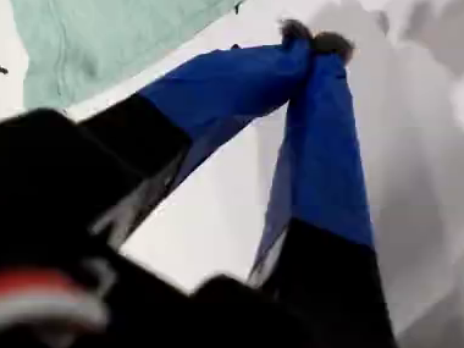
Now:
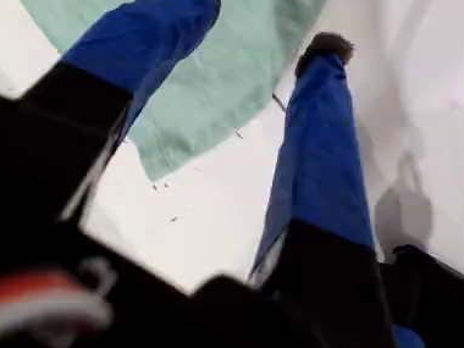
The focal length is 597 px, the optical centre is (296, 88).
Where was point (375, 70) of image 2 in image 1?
out of view
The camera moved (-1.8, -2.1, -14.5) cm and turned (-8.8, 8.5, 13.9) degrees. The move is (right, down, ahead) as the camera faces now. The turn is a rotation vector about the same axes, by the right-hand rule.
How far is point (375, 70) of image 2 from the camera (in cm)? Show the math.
Same point in image 1: out of view, so can't triangulate
Depth by eye ≈ 31.8 cm
